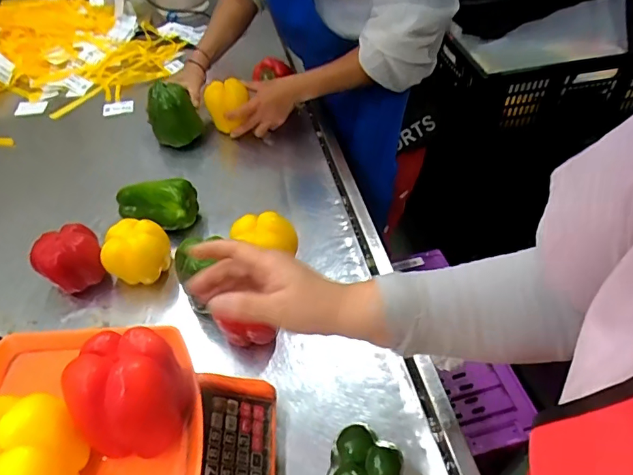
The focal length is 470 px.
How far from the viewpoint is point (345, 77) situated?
787mm

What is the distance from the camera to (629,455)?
206 mm

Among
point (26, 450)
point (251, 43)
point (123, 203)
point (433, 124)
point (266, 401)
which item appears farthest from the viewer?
point (251, 43)

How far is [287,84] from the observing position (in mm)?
792

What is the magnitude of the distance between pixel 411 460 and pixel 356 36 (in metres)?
0.663

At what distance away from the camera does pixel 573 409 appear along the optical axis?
24.0cm

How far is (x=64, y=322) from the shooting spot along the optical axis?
629 millimetres

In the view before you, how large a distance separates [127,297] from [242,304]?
0.357m

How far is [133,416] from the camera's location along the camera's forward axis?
364mm

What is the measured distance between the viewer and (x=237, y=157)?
0.868m

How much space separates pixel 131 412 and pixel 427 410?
0.324 metres

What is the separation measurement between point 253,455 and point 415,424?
18.3 cm

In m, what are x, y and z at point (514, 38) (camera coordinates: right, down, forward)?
(0.611, -0.612, 1.448)

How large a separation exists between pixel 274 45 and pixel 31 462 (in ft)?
2.923

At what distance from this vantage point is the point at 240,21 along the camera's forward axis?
98.1 cm

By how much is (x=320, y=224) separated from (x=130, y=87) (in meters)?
0.573

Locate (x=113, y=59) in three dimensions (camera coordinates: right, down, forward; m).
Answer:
(-0.469, -0.412, 1.087)

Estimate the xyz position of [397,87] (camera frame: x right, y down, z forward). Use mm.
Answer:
(138, -254, 794)

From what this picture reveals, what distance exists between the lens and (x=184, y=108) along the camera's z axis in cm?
84.4

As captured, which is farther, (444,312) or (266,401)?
(266,401)

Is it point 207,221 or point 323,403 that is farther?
point 207,221

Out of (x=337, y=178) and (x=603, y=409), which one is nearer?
(x=603, y=409)

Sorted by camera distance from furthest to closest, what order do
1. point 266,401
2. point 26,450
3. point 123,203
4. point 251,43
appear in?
1. point 251,43
2. point 123,203
3. point 266,401
4. point 26,450
